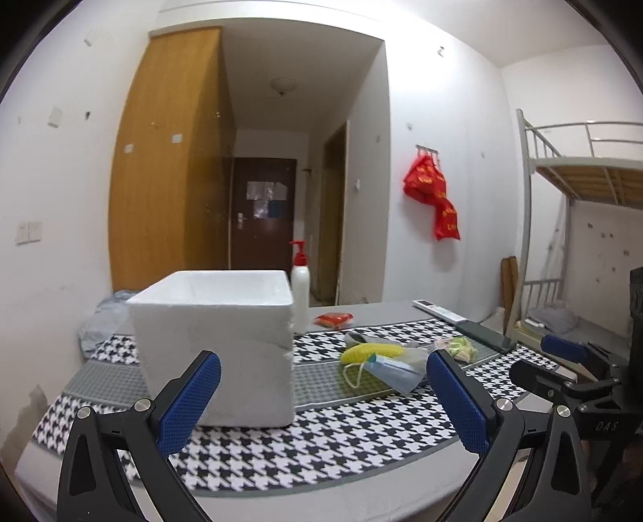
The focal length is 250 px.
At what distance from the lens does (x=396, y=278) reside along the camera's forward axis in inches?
64.01

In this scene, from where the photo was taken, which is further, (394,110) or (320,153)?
(320,153)

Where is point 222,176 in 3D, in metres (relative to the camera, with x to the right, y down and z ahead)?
(-1.234, -1.270, 2.670)

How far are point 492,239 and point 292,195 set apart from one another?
3.053 meters

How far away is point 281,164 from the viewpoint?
12.195 ft

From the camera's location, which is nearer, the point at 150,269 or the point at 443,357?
the point at 443,357

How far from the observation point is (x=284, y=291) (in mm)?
271

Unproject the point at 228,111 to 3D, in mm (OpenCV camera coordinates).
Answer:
(-1137, -2003, 2288)

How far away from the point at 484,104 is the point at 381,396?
104.97 inches

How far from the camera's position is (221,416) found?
0.790 ft

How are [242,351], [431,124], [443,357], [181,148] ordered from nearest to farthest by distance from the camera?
[443,357]
[242,351]
[181,148]
[431,124]

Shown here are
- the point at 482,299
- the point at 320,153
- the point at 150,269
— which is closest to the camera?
the point at 150,269

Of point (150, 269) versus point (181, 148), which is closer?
point (181, 148)

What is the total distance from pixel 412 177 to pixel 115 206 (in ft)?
6.355

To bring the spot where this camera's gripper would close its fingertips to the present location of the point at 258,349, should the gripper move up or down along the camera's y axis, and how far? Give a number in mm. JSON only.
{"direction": "down", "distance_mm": 34}

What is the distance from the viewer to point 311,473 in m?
0.195

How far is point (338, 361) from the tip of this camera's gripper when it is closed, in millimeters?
319

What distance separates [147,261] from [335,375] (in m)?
1.460

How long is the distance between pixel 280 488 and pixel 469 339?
508 millimetres

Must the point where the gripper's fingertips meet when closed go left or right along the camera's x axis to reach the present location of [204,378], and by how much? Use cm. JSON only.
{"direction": "left", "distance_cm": 5.0}

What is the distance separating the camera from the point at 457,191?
1.632m

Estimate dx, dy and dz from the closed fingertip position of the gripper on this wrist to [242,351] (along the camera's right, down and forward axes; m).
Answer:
(-0.079, 0.035, 0.095)

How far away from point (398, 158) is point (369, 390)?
153.3cm

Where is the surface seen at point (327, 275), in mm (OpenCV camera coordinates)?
(48, -48, 3111)

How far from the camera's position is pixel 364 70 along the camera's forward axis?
5.318ft

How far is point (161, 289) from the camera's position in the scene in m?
0.279

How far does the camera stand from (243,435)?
240 millimetres
